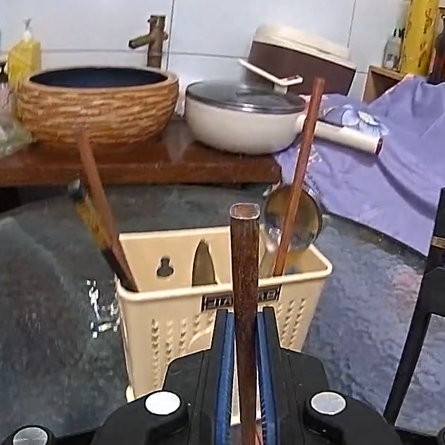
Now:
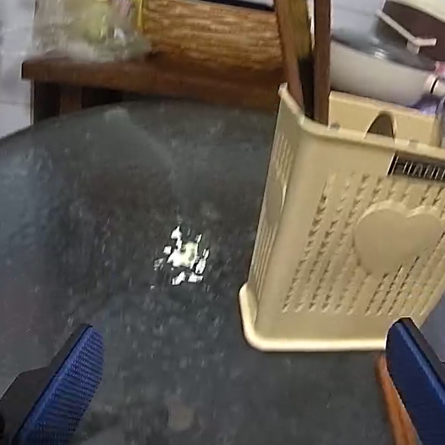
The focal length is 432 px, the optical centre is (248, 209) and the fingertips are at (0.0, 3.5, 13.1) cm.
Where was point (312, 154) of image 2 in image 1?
[135, 313]
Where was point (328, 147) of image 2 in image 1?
[145, 306]
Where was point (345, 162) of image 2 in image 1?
[162, 312]
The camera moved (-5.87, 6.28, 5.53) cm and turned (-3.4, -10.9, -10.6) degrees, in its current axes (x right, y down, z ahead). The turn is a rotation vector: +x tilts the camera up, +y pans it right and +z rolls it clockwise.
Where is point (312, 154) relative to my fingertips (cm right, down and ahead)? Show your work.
In image 1: (135, 313)
Lens distortion: small
With the camera's turn undone = (135, 313) rotated by (3.4, 10.9, 10.6) degrees = (206, 269)
Disparity in y = 269 - 154 = 115 px
Pixels from centre = 269 - 209 = 60 px
Depth = (focal length · move down - pixels from centre · move ahead) / disparity = (432 · 6.28 - 60 · 5.53) / 115 = (2712.96 - 331.8) / 115 = 2381.16 / 115 = 20.7 cm
Right of the camera = (x - centre x) · depth / focal length = (312 - 248) · 20.7 / 432 = 3.1 cm
Down from the camera = (y - centre y) · depth / focal length = (154 - 209) · 20.7 / 432 = -2.6 cm
Offset = (right, down, depth) - fingertips = (3.1, -2.6, 20.7) - (0.0, 3.5, 13.1) = (3.1, -6.1, 7.6) cm
Between the fingers? no
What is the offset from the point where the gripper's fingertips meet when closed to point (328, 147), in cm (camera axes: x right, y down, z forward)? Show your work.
In image 1: (145, 306)
Lens distortion: small
With the camera's turn undone = (145, 306) rotated by (3.4, 10.9, 10.6) degrees = (216, 265)
Disparity in y = 265 - 147 = 118 px
Pixels from centre = 265 - 209 = 56 px
Depth = (focal length · move down - pixels from centre · move ahead) / disparity = (432 · 6.28 - 56 · 5.53) / 118 = (2712.96 - 309.68) / 118 = 2403.28 / 118 = 20.4 cm
Right of the camera = (x - centre x) · depth / focal length = (328 - 248) · 20.4 / 432 = 3.8 cm
Down from the camera = (y - centre y) · depth / focal length = (147 - 209) · 20.4 / 432 = -2.9 cm
Offset = (right, down, depth) - fingertips = (3.8, -2.9, 20.4) - (0.0, 3.5, 13.1) = (3.8, -6.4, 7.3) cm
Between the fingers? no
